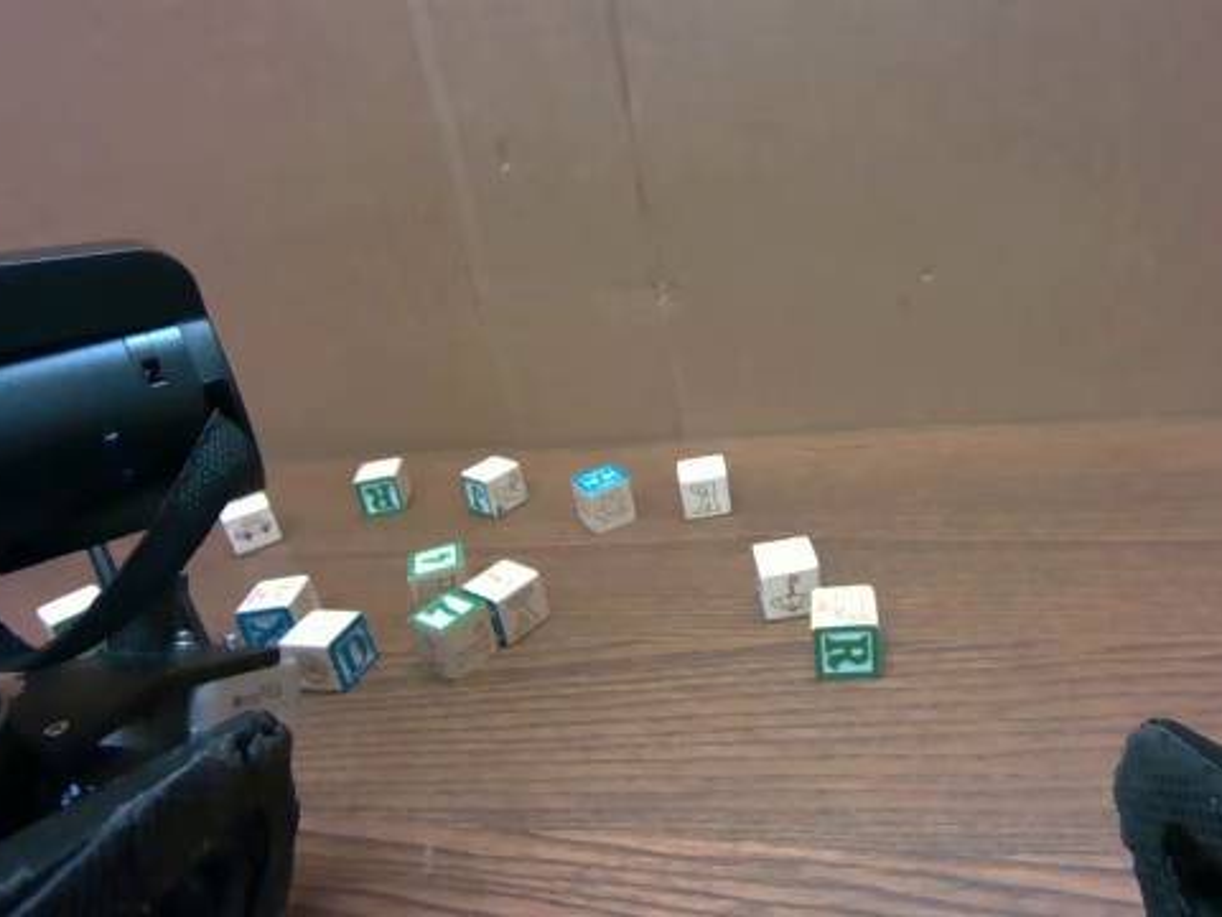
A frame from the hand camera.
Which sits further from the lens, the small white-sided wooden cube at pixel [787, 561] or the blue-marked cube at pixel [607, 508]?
the blue-marked cube
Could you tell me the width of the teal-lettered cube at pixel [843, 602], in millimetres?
30 millimetres
